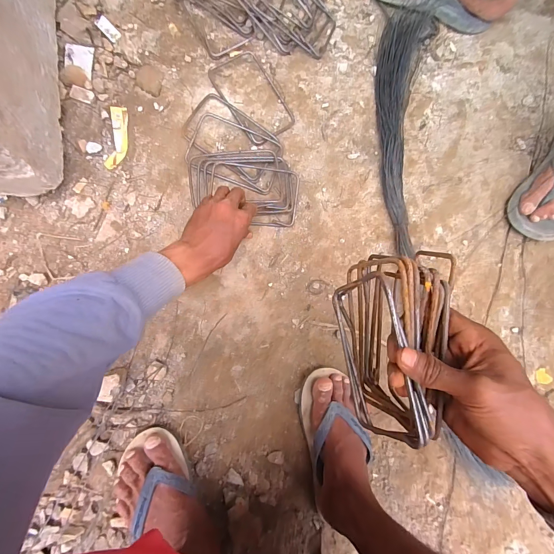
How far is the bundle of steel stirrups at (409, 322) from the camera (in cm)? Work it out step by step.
Edge pixels: (426, 250), (411, 448)
Actual size ≈ 19.4 cm
Size in pixels = √((426 - 411)² + (448 - 250)²) = 199 px
Focal length ≈ 310 px
Distance = focal length · actual size / size in pixels = 310 · 19.4 / 199 = 30.2 cm
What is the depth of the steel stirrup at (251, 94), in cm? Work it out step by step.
Edge pixels: (225, 60), (280, 135)
Actual size ≈ 16.1 cm
Size in pixels = √((280 - 225)² + (135 - 60)²) = 93 px
Distance = focal length · actual size / size in pixels = 310 · 16.1 / 93 = 53.7 cm
